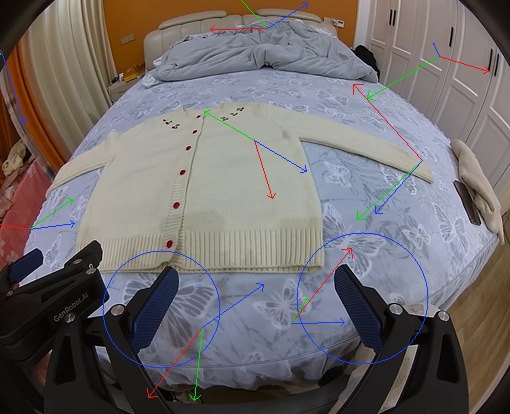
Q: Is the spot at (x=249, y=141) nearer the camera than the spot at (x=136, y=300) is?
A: no
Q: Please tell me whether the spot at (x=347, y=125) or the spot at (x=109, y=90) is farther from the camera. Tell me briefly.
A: My answer is the spot at (x=109, y=90).
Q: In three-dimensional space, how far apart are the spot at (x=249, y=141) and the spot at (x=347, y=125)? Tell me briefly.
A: 31.7cm
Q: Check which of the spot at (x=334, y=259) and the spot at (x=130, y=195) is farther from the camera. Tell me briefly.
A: The spot at (x=130, y=195) is more distant.
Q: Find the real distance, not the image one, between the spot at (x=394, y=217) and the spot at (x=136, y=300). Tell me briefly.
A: That's roughly 40.6cm.
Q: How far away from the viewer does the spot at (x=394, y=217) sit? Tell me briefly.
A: It's roughly 31.7cm from the lens.
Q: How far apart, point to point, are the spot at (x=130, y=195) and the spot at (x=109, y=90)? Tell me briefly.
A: About 189.4cm, straight-line.
